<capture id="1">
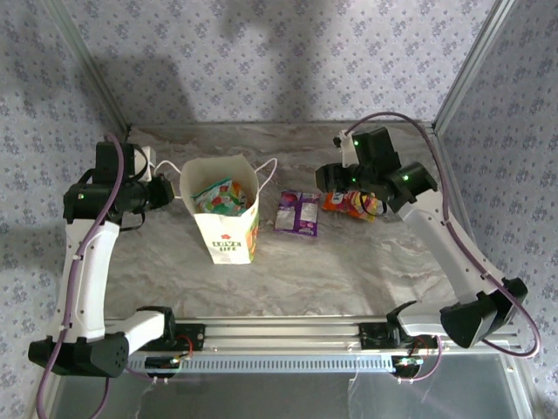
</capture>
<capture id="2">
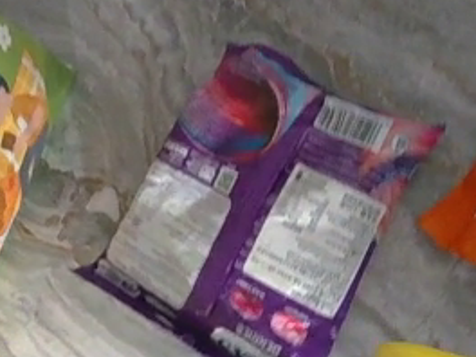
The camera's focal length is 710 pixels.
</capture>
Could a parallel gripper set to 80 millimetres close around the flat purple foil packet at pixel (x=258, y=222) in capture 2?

No

